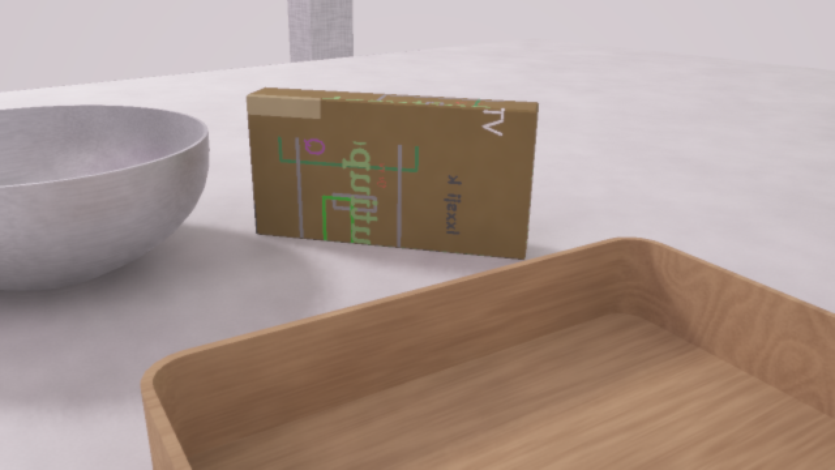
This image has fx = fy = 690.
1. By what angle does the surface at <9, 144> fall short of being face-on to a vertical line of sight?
78 deg.
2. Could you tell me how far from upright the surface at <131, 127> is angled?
5 deg.
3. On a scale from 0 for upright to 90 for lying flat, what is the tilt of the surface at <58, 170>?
34 deg.
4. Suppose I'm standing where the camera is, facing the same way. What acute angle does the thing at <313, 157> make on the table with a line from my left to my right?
12 deg.
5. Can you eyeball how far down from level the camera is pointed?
22 deg.
